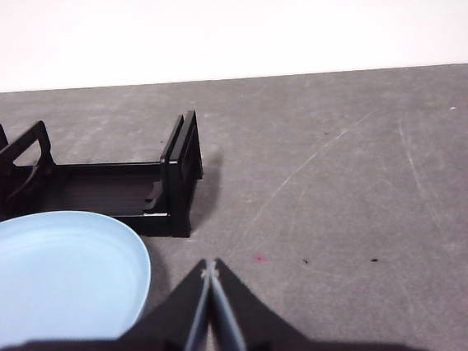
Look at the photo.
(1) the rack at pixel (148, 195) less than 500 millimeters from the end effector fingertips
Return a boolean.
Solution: true
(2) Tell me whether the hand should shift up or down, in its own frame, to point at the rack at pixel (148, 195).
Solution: down
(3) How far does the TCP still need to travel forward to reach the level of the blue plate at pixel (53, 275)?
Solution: 15.1 centimeters
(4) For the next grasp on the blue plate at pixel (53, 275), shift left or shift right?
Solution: left
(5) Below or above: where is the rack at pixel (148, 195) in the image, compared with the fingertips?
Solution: above
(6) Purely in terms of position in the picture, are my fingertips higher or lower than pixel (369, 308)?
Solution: higher
